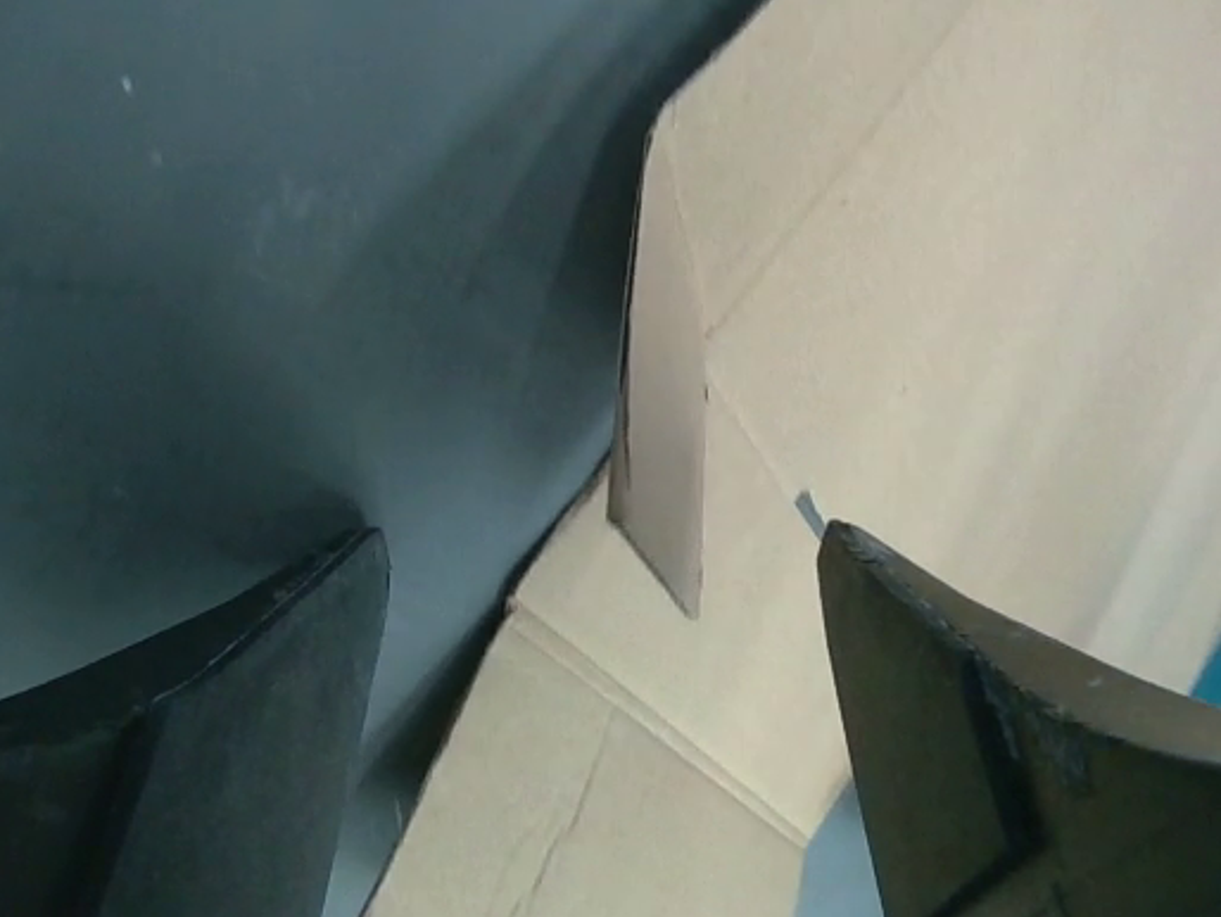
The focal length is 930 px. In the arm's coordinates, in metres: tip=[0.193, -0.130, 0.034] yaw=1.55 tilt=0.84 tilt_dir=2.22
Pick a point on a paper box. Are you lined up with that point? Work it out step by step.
Paper box: pixel (960, 286)
Going straight down, the gripper lands at: (512, 500)
Error right in the picture ≈ 0.142 m
Error up in the picture ≈ 0.017 m
Picture right, in the arm's axes = (cos(yaw), sin(yaw)) = (cos(1.55), sin(1.55)) = (0.021, 1.000)
Picture up, in the arm's axes = (-sin(yaw), cos(yaw)) = (-1.000, 0.021)
Move = error right × picture right + error up × picture up = 0.142 × (0.021, 1.000) + 0.017 × (-1.000, 0.021) = (-0.014, 0.142) m
Goal = tip + move = (0.193, -0.130) + (-0.014, 0.142) = (0.179, 0.012) m
Distance to move = √((-0.014)² + 0.142²) = 0.143 m
Lined up (within 0.02 m)? 0.143 ≥ 0.02, so no
